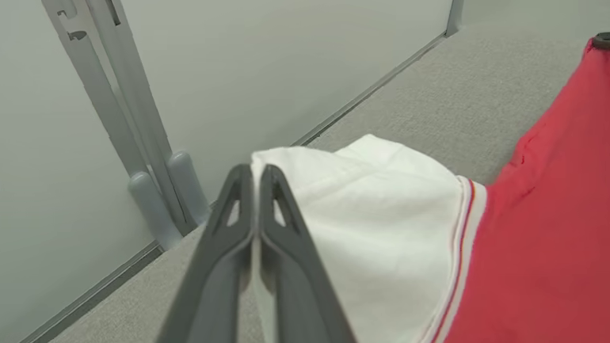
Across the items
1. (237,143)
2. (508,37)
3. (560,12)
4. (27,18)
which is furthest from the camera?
(560,12)

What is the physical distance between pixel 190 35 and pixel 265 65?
6.84 inches

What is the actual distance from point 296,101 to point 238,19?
250 millimetres

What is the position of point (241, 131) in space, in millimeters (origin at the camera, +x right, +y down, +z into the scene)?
(-117, -74, 705)

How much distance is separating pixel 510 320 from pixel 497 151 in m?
0.189

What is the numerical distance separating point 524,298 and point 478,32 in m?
0.461

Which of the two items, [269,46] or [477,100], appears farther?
[269,46]

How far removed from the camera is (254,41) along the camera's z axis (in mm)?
622

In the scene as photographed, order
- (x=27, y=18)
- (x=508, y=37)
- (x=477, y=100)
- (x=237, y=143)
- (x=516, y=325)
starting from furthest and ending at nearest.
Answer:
(x=237, y=143)
(x=508, y=37)
(x=477, y=100)
(x=27, y=18)
(x=516, y=325)

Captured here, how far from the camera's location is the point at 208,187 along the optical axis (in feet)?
2.316

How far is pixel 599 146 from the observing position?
35.1 centimetres

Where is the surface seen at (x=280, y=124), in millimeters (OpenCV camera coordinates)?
(-51, -96, 785)

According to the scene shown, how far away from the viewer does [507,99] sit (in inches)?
18.65

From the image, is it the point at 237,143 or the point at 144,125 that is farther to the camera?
the point at 237,143

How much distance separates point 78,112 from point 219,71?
0.224m

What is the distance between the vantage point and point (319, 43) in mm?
758

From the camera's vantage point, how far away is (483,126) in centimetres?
44.0

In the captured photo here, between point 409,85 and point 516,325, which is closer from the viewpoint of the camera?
point 516,325

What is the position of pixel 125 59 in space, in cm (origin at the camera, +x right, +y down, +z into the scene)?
(-23.1, -14.7, 46.8)

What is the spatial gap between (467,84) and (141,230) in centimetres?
54.2

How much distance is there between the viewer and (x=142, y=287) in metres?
0.315

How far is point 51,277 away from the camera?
545 millimetres

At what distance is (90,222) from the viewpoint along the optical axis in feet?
1.813
